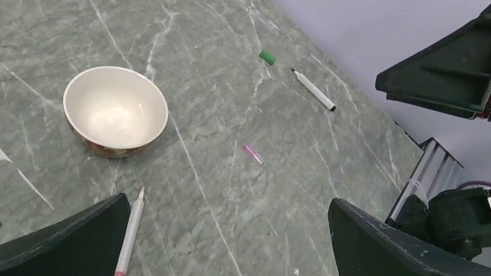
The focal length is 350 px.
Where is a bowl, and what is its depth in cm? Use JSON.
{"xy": [115, 108], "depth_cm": 44.6}
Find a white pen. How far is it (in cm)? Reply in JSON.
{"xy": [139, 205], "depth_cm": 41.5}
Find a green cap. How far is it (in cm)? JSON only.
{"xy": [265, 54], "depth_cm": 65.0}
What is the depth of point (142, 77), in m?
0.437
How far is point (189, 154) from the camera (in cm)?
48.7
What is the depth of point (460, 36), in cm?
24.6
